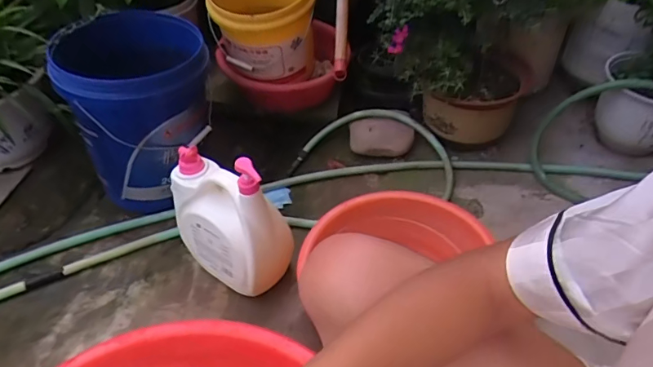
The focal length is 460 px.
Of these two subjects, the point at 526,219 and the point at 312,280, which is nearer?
the point at 312,280

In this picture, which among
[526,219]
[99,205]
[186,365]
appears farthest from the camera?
[99,205]

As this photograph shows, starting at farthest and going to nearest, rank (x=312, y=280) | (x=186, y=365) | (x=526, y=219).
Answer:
(x=526, y=219) > (x=186, y=365) > (x=312, y=280)

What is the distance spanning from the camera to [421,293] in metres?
0.315

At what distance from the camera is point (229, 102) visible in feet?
4.256

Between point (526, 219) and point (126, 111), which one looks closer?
point (126, 111)

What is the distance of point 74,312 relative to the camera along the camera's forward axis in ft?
2.994

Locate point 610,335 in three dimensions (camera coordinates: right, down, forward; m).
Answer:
(0.178, 0.095, 0.286)

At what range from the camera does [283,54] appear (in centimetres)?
114.1

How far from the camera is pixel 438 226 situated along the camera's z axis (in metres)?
0.915

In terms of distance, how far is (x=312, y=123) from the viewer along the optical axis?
1.306 meters

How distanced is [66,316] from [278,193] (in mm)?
516

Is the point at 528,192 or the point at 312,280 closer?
the point at 312,280

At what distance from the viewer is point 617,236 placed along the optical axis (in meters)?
0.261

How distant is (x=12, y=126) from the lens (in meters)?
1.090

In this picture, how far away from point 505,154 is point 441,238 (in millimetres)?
363

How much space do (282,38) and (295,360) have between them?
0.766 m

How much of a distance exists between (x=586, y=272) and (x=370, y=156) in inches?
36.01

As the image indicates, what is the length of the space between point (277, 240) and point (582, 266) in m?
0.649

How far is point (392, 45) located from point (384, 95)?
18.7 cm

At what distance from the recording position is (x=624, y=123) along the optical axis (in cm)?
104.7

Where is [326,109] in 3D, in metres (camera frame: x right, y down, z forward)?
(-0.001, -0.202, 1.250)

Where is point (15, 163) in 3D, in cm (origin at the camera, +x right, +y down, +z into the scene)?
(-78.2, -5.0, 114.5)
